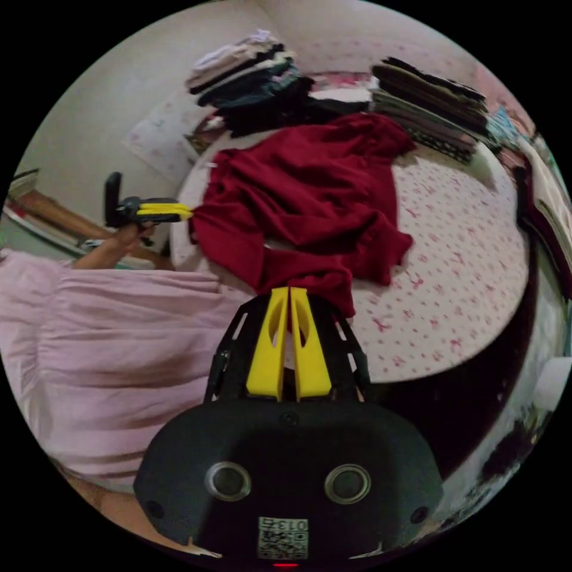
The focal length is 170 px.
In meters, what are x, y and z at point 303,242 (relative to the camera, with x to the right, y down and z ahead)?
(0.029, -0.085, 0.290)

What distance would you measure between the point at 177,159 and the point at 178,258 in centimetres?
182.0

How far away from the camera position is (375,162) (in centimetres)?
29.2

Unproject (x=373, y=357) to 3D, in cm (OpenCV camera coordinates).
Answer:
(13.1, 10.3, 22.3)

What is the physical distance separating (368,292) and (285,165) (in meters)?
0.362

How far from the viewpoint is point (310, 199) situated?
30.6cm

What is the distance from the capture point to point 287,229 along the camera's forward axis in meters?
0.302

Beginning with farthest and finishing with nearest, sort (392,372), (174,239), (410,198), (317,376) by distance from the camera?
(174,239), (410,198), (392,372), (317,376)

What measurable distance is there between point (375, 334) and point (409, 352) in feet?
0.212

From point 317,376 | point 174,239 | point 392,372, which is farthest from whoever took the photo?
point 174,239

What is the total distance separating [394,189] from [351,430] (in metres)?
0.388

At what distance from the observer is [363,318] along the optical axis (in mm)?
244

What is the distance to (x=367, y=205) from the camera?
275 mm

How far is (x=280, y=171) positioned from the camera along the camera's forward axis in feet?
1.189

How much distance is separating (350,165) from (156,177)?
6.662 feet

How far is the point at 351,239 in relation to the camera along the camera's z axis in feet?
0.878

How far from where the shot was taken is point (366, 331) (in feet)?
0.779

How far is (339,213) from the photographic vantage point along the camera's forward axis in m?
0.288

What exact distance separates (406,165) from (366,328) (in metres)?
0.402

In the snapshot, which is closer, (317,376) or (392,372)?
(317,376)

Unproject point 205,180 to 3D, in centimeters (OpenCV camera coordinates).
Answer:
(-31.5, -42.2, 51.7)

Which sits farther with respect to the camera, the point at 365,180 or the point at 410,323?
the point at 365,180

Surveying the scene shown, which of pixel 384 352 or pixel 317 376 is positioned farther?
pixel 384 352
